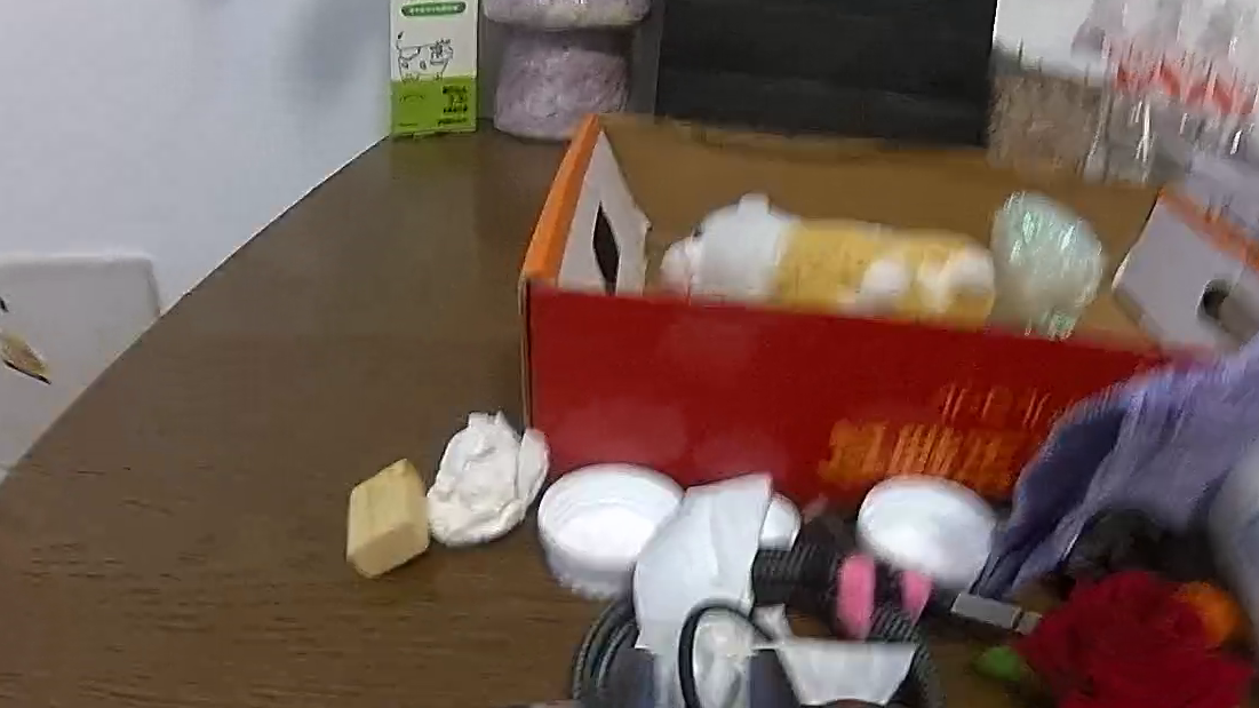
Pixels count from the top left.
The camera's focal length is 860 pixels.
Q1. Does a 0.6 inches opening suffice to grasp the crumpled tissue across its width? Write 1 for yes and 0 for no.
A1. 0

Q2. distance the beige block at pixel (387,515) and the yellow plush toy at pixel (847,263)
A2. About 7.2 inches.

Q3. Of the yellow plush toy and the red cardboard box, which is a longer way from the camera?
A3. The yellow plush toy is further away.

